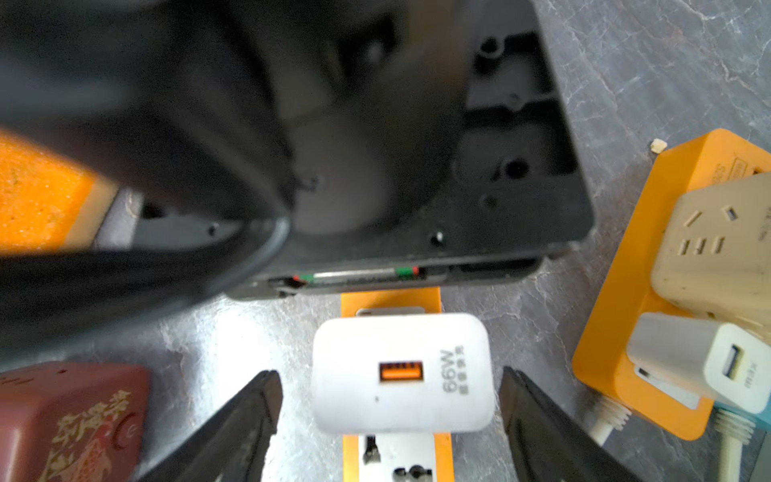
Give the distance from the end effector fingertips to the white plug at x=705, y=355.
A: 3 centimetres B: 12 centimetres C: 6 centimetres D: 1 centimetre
B
